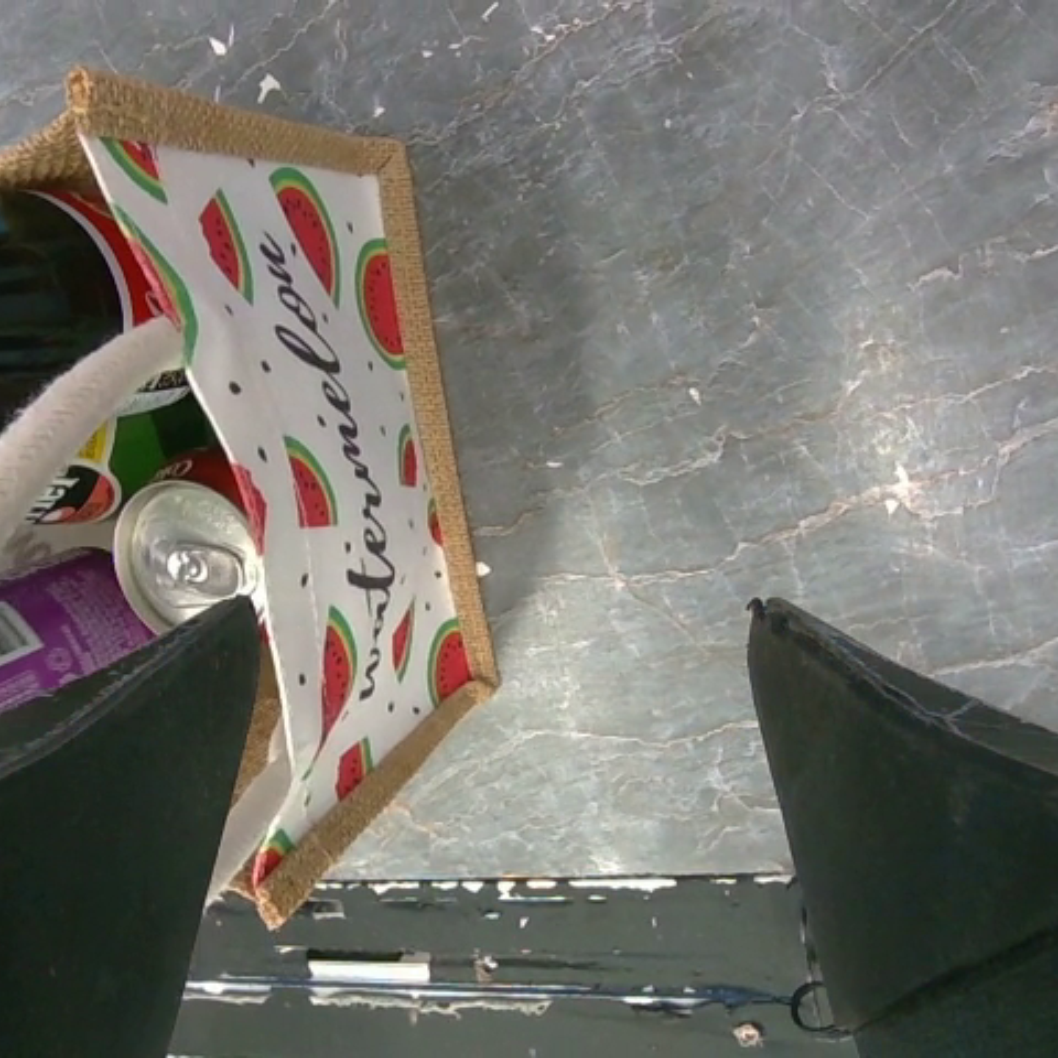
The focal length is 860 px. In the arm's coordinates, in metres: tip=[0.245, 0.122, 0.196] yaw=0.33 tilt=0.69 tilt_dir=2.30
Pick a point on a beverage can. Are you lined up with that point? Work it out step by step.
Beverage can: pixel (186, 549)
Going straight down, the gripper lands at: (654, 452)
Error right in the picture ≈ -0.118 m
Error up in the picture ≈ -0.015 m
Picture right, in the arm's axes = (cos(yaw), sin(yaw)) = (cos(0.33), sin(0.33)) = (0.946, 0.324)
Picture up, in the arm's axes = (-sin(yaw), cos(yaw)) = (-0.324, 0.946)
Move = error right × picture right + error up × picture up = -0.118 × (0.946, 0.324) + (-0.015) × (-0.324, 0.946) = (-0.107, -0.052) m
Target = tip + move = (0.245, 0.122) + (-0.107, -0.052) = (0.138, 0.070) m
Distance to move = √((-0.107)² + (-0.052)²) = 0.119 m
Lined up (within 0.02 m)? 0.119 ≥ 0.02, so no
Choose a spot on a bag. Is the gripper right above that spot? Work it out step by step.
Bag: pixel (274, 230)
Going straight down, the gripper lands at: (654, 452)
Error right in the picture ≈ -0.102 m
Error up in the picture ≈ 0.075 m
Picture right, in the arm's axes = (cos(yaw), sin(yaw)) = (cos(0.33), sin(0.33)) = (0.946, 0.324)
Picture up, in the arm's axes = (-sin(yaw), cos(yaw)) = (-0.324, 0.946)
Move = error right × picture right + error up × picture up = -0.102 × (0.946, 0.324) + 0.075 × (-0.324, 0.946) = (-0.121, 0.038) m
Target = tip + move = (0.245, 0.122) + (-0.121, 0.038) = (0.124, 0.160) m
Distance to move = √((-0.121)² + 0.038²) = 0.127 m
Lined up (within 0.02 m)? 0.127 ≥ 0.02, so no
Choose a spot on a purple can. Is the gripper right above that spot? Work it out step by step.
Purple can: pixel (54, 622)
Going straight down, the gripper lands at: (654, 452)
Error right in the picture ≈ -0.157 m
Error up in the picture ≈ -0.037 m
Picture right, in the arm's axes = (cos(yaw), sin(yaw)) = (cos(0.33), sin(0.33)) = (0.946, 0.324)
Picture up, in the arm's axes = (-sin(yaw), cos(yaw)) = (-0.324, 0.946)
Move = error right × picture right + error up × picture up = -0.157 × (0.946, 0.324) + (-0.037) × (-0.324, 0.946) = (-0.137, -0.086) m
Target = tip + move = (0.245, 0.122) + (-0.137, -0.086) = (0.108, 0.036) m
Distance to move = √((-0.137)² + (-0.086)²) = 0.162 m
Lined up (within 0.02 m)? 0.162 ≥ 0.02, so no
